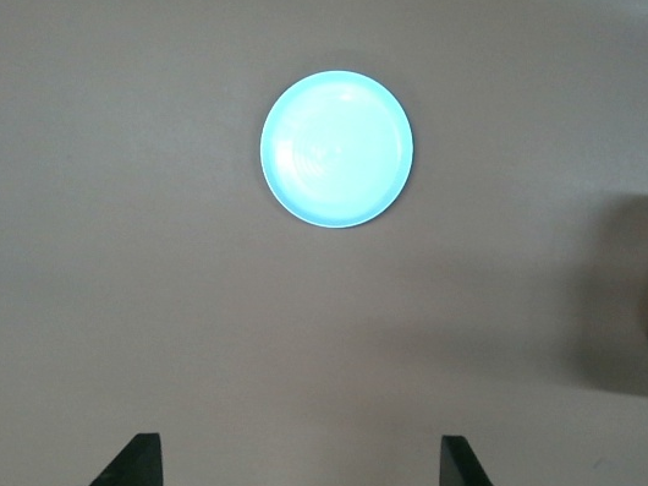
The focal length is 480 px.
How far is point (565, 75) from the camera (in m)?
0.564
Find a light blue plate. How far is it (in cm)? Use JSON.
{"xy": [335, 136], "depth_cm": 58.5}
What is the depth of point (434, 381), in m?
0.638
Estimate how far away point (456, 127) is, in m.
0.581
